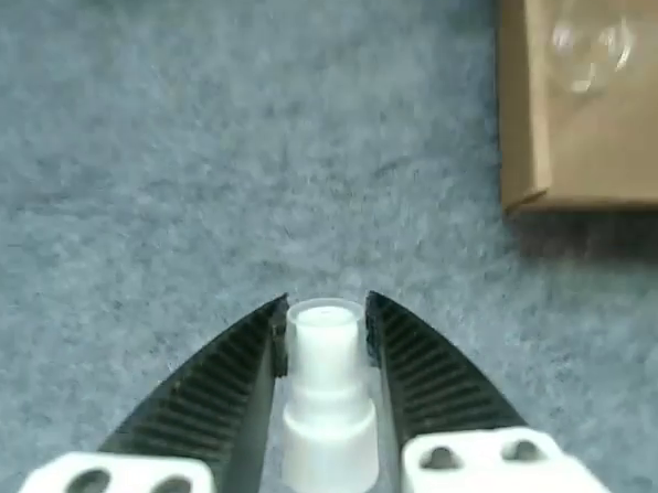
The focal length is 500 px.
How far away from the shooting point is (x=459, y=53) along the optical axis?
0.204 meters

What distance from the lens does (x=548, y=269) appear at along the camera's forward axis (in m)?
0.203

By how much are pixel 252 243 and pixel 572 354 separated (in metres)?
0.138

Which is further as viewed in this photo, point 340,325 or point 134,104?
point 134,104

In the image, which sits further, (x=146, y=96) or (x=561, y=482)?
(x=146, y=96)

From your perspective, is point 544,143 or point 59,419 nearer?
point 544,143

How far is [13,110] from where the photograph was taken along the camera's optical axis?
0.715ft

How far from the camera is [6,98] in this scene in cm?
21.8

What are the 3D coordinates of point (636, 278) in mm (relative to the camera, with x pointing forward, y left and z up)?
(201, -123, -13)

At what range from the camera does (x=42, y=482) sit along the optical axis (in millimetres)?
71

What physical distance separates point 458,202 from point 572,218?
0.046 metres

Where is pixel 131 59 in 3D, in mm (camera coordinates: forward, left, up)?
(214, 85, 81)

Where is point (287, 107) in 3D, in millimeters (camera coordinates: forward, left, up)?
(210, 17, 59)

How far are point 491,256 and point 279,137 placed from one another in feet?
0.331

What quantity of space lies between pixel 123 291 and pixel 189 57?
4.10 inches

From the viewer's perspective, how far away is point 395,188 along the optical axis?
0.207m

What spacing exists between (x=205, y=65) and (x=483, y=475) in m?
0.193

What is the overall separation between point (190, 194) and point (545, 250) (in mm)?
149

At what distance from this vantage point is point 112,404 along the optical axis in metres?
0.214

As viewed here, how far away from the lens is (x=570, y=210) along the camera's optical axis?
0.665 feet

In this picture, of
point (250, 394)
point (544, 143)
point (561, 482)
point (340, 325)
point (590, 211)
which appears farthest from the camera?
point (590, 211)

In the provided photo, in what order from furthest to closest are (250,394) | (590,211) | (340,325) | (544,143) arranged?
(590,211)
(544,143)
(340,325)
(250,394)

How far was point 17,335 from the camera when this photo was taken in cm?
21.8
